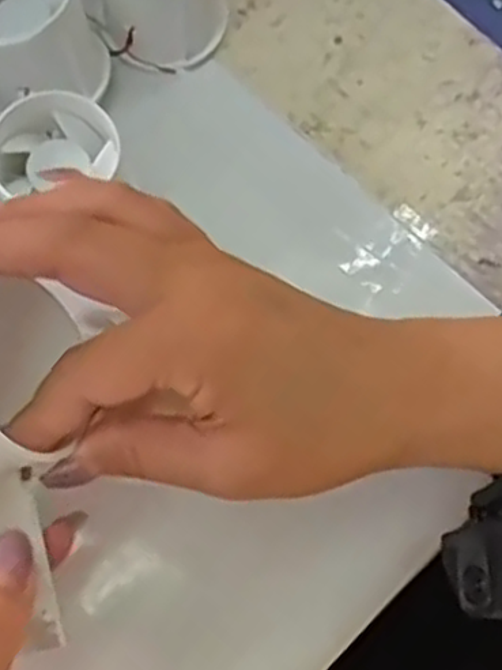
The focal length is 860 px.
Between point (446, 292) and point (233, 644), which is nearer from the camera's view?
point (233, 644)

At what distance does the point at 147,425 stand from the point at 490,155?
8.87 inches

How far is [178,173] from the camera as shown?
0.369m

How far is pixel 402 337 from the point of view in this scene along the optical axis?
267 mm

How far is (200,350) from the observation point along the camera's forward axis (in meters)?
0.231

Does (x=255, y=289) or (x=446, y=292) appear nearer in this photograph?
(x=255, y=289)

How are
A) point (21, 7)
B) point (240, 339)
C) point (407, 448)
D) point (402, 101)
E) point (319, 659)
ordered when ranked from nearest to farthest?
point (240, 339) → point (407, 448) → point (319, 659) → point (21, 7) → point (402, 101)

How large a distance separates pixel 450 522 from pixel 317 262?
0.119 meters

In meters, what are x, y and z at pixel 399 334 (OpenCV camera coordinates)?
(0.045, 0.000, 0.267)

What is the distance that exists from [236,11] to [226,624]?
0.275 m

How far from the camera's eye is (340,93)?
402 millimetres

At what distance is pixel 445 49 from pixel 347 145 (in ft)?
0.240

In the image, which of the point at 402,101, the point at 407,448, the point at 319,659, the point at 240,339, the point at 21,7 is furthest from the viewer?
the point at 402,101

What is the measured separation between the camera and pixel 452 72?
414 mm

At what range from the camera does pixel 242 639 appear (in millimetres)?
314

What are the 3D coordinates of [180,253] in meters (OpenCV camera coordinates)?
(-0.021, -0.024, 0.252)

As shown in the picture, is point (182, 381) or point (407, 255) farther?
point (407, 255)

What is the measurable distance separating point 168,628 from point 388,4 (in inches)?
11.88

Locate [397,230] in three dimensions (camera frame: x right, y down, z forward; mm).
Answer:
(63, -45, 378)

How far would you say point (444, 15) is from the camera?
1.387 ft

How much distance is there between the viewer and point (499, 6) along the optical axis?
16.87 inches

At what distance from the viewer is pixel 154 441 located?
10.14 inches
